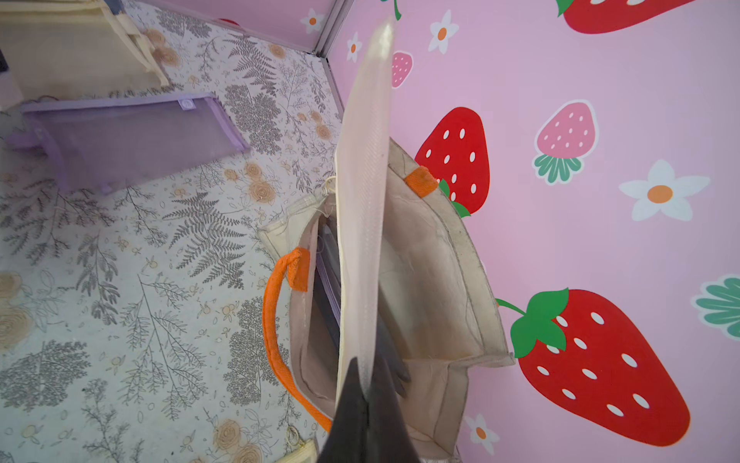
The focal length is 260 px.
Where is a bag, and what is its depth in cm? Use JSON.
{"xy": [75, 52], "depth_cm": 36.4}
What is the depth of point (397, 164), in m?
0.345
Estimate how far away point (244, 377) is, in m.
0.358
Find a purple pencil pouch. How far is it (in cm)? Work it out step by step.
Pixel: (114, 143)
Opposite edges: (125, 98), (130, 184)
Apparent size = √((130 − 125)² + (184 − 98)²) = 86 px
True size ≈ 12.3 cm
Depth = focal length × true size ÷ apparent size = 260 × 12.3 ÷ 86 = 37.2 cm
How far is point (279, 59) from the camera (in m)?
0.615
